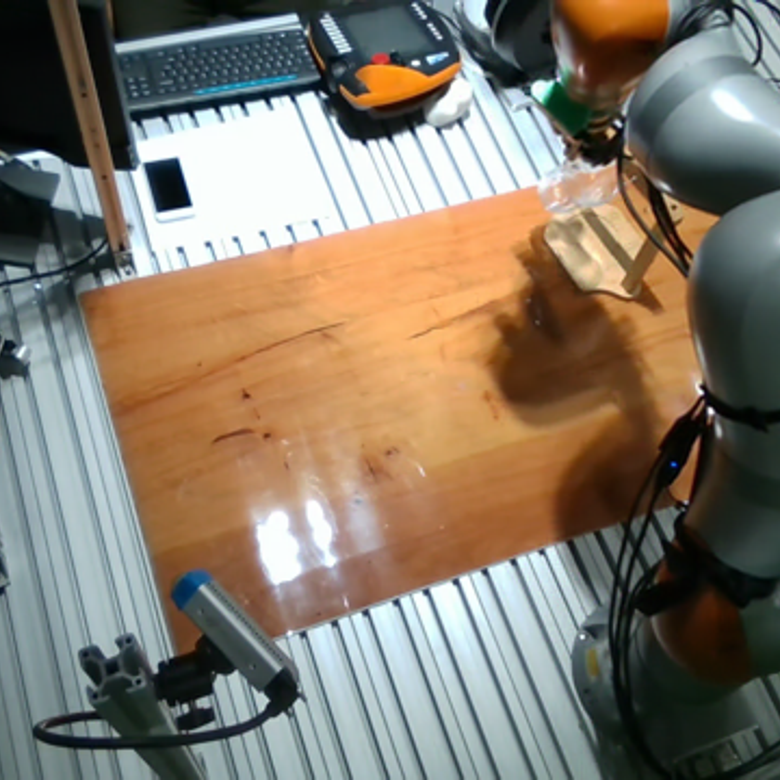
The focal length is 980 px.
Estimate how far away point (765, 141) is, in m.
0.867
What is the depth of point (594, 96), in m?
1.140
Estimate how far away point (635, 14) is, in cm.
99.5
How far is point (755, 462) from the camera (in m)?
0.883
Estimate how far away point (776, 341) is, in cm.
79.0
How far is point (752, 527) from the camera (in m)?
0.908
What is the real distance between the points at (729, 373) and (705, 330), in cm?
4.3
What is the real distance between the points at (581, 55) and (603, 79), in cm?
5.1
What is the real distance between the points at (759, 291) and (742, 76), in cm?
24.1
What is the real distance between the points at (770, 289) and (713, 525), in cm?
26.7
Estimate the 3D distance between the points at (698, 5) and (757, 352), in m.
0.429
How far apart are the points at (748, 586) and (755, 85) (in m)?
0.461
